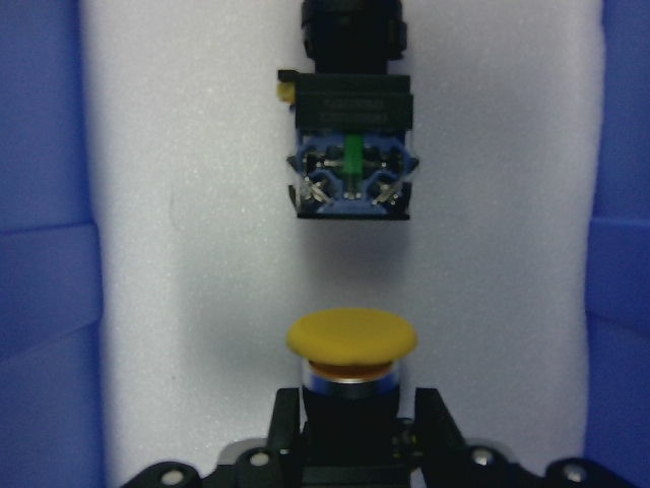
distance from the spot at pixel column 392, row 98 to the spot at pixel column 415, row 432 (inches)?
Answer: 4
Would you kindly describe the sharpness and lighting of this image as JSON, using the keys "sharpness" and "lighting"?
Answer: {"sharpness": "somewhat soft and grainy", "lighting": "rather dim"}
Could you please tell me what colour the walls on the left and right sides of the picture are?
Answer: The walls on both sides are blue.
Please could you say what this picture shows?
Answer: A dark gripper holds a push button with a yellow mushroom-shaped top over a white foam-like surface between blue walls, with another switch-like part with blue and green pieces lying further up.
I'd like the distance from the camera to the spot at pixel column 628, row 332. Use inches.
Answer: 6
What's the z-distance of the yellow button at column 351, row 339 from the camera (inches)?
Answer: 5
